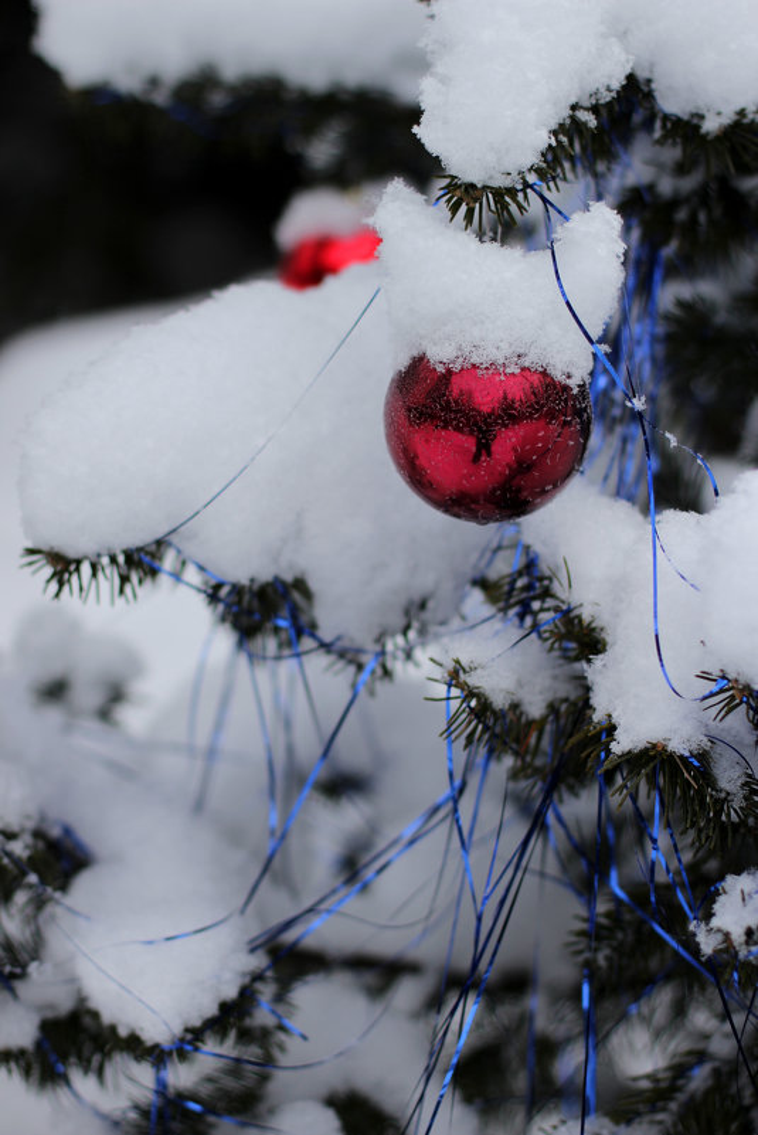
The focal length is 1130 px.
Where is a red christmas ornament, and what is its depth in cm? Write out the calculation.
Pixel: (485, 437)
Opposite edges: (384, 427), (585, 447)
Size in pixels = √((585 − 384)² + (447 − 427)²) = 202 px
Real size ≈ 6.5 cm
Depth = focal length × real size / size in pixels = 1130 × 6.5 / 202 = 36.4 cm
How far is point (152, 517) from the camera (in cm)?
41.6
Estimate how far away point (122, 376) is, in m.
0.423
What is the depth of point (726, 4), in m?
0.388
